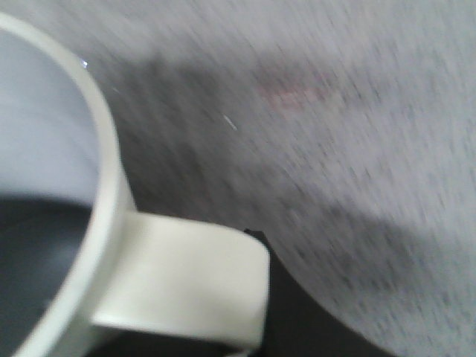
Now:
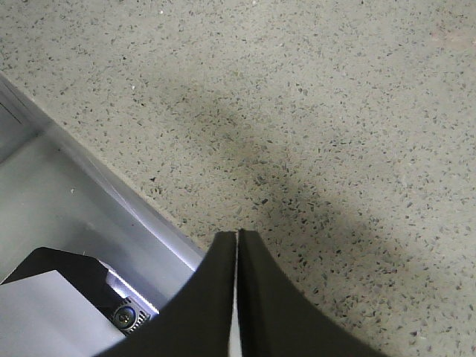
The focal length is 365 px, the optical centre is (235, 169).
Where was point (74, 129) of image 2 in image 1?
out of view
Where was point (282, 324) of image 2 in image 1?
on the gripper
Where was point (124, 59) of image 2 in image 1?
out of view
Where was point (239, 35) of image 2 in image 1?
out of view
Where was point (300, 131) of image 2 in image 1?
out of view
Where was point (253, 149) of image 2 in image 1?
out of view
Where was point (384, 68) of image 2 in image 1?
out of view
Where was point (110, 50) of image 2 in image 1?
out of view
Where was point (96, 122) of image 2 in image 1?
out of view
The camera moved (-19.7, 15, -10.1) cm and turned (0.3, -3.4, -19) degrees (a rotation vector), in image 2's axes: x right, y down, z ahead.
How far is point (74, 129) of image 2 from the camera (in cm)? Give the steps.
Match in image 1: out of view, so can't triangulate
Depth by eye ~ 22.8 cm
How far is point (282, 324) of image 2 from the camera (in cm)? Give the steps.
Match in image 1: it moves with the camera, so can't triangulate
Depth by eye ~ 6.5 cm
